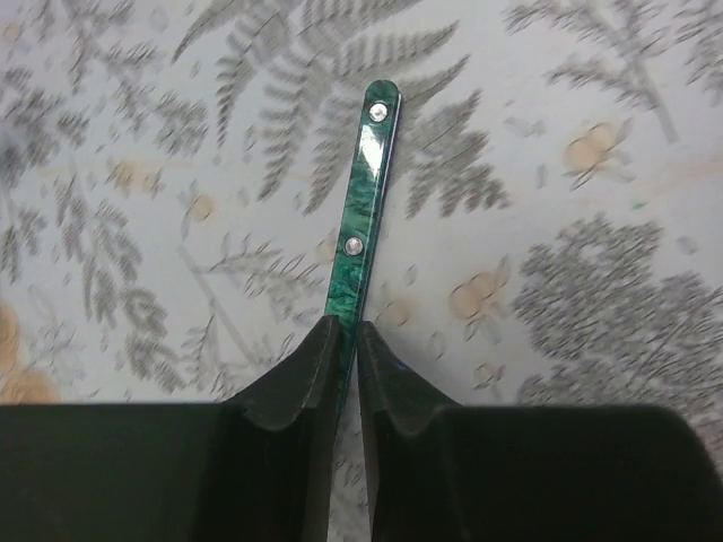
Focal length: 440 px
### Given the spot at pixel (x=385, y=182) and the spot at pixel (x=139, y=142), return the one closer to the camera.
The spot at pixel (x=385, y=182).

### Say the depth of the spot at pixel (x=61, y=291). [centimeters]
19.5 centimetres.

### I'd like to know which is nearer the camera: the spot at pixel (x=607, y=191) or the spot at pixel (x=155, y=69).
The spot at pixel (x=607, y=191).

### camera to the spot at pixel (x=142, y=260) distance pls
[centimeters]
18.4 centimetres.

### How far does the camera sit from the spot at pixel (x=491, y=261), in centimeters?
14.8 centimetres.

